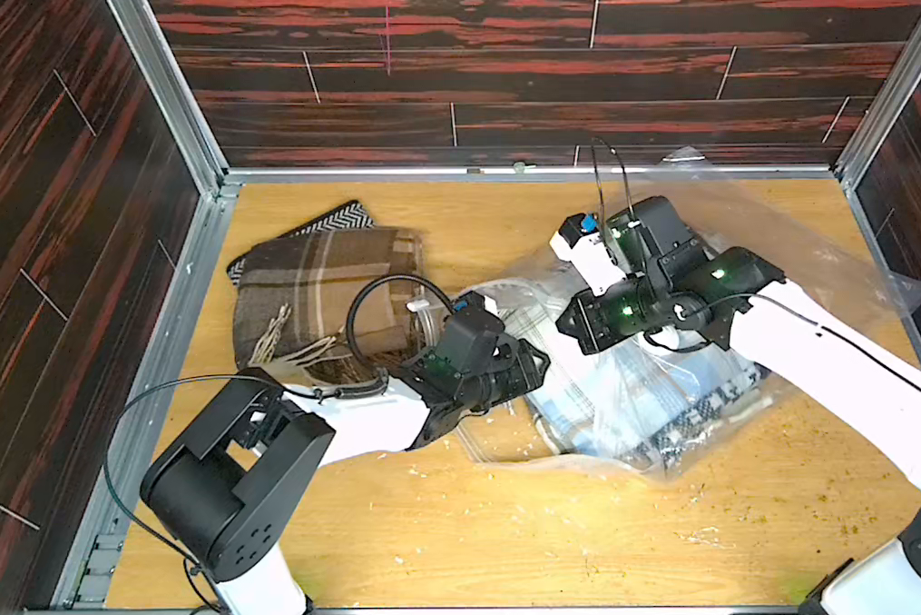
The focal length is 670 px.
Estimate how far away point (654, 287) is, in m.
0.625
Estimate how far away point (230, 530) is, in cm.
45.6
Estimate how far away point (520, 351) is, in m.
0.828
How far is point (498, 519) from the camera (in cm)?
85.2
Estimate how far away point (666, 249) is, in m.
0.624
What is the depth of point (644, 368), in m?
0.867
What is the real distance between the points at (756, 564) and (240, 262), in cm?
85.2
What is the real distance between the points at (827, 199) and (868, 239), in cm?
10.3
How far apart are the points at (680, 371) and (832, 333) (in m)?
0.340
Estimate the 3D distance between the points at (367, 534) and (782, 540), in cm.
52.4
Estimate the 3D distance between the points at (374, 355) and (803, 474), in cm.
61.1
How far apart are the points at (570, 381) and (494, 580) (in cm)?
26.0
